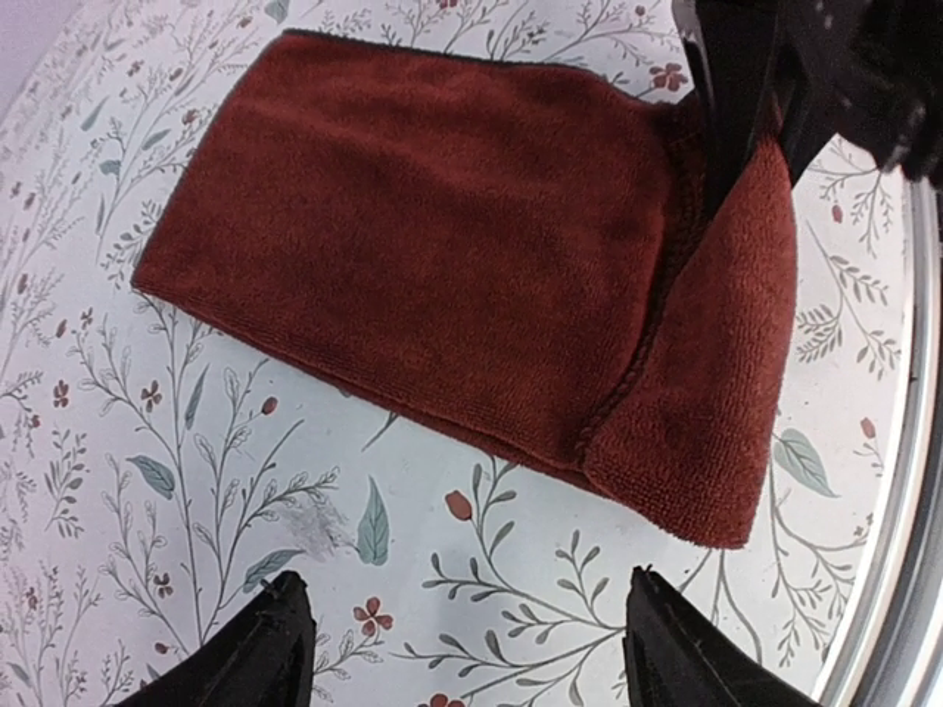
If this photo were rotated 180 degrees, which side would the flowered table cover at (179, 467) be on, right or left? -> Right
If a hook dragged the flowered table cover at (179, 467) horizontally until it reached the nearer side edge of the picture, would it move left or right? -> Left
